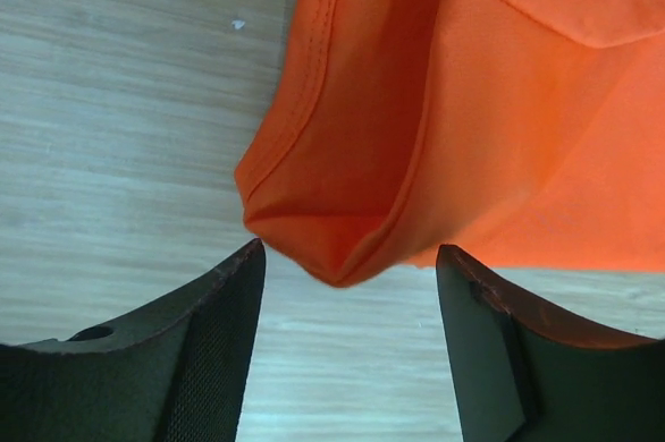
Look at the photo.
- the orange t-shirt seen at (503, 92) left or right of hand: Right
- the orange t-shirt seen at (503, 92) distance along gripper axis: 2.8 centimetres
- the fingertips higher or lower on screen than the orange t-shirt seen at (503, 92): Lower
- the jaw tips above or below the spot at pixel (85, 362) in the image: Above
